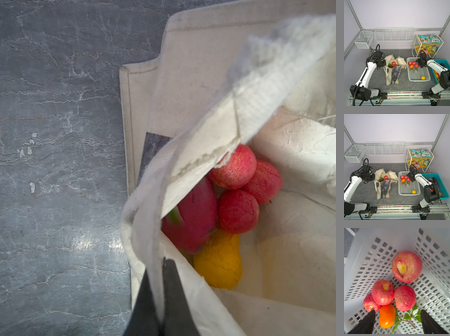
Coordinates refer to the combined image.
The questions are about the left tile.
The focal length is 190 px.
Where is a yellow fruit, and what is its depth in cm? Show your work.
Pixel: (219, 262)
Opposite edges: (193, 259), (240, 259)
Apparent size = 240 - 193 = 47 px
Real size ≈ 6.4 cm
Distance from the camera = focal length · real size / apparent size = 190 · 6.4 / 47 = 25.9 cm
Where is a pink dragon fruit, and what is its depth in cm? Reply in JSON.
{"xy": [193, 221], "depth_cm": 21.8}
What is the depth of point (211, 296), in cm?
10.8
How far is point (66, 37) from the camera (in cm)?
25.9
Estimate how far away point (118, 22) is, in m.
0.269
